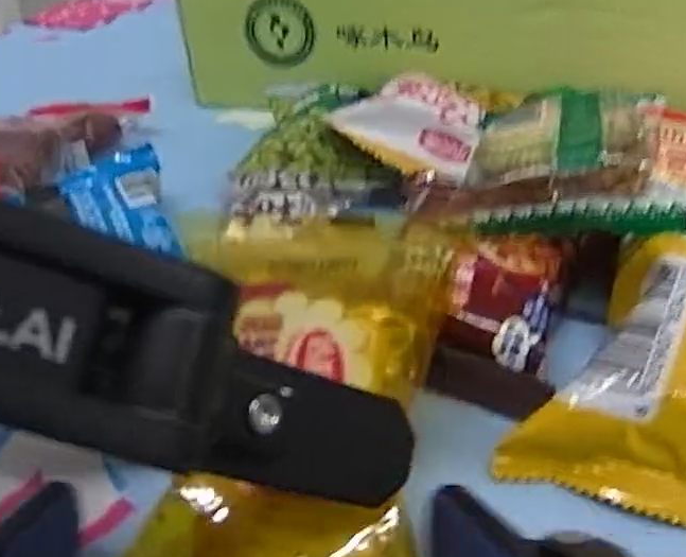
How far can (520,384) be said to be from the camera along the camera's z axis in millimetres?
189

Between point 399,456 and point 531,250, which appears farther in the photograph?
point 531,250

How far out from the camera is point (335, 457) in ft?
0.343

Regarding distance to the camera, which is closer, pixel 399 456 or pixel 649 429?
pixel 399 456

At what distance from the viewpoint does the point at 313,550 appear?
11.9 centimetres

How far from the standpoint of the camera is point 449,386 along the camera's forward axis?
20.0 centimetres

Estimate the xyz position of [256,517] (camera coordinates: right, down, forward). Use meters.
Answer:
(-0.014, 0.038, 0.122)

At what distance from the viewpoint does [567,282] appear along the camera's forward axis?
217 millimetres

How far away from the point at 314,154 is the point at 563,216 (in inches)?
4.52

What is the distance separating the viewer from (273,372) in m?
0.099

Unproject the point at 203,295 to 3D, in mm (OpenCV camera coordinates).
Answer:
(-13, 2, 76)

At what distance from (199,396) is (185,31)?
12.81 inches

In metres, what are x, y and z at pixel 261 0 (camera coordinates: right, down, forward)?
(-0.036, -0.128, 0.346)

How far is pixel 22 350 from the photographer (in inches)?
2.63

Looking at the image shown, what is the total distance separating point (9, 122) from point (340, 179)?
0.518 ft

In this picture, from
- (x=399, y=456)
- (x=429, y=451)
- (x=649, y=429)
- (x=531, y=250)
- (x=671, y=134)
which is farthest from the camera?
(x=671, y=134)

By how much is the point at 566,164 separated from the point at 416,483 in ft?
0.296

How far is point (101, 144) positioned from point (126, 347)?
284 millimetres

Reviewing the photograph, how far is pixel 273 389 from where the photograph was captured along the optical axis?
9.9 cm

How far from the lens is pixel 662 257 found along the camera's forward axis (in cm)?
18.5

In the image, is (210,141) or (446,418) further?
(210,141)

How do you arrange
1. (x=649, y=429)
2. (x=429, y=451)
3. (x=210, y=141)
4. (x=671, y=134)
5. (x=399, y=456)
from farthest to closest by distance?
(x=210, y=141), (x=671, y=134), (x=429, y=451), (x=649, y=429), (x=399, y=456)

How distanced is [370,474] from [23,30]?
593mm
